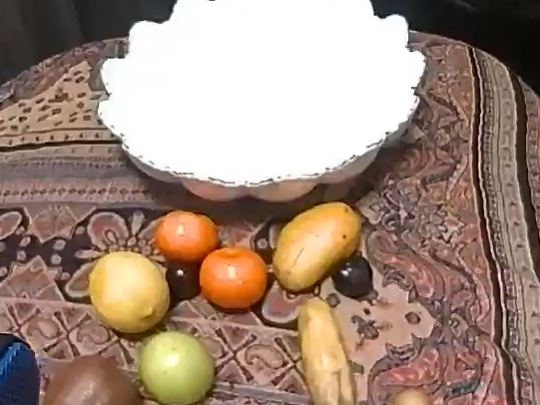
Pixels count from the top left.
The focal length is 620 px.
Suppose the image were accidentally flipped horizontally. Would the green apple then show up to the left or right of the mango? right
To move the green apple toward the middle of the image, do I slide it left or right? right
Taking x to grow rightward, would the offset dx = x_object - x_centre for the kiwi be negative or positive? negative
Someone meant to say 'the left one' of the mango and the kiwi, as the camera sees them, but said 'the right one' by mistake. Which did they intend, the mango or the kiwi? the kiwi
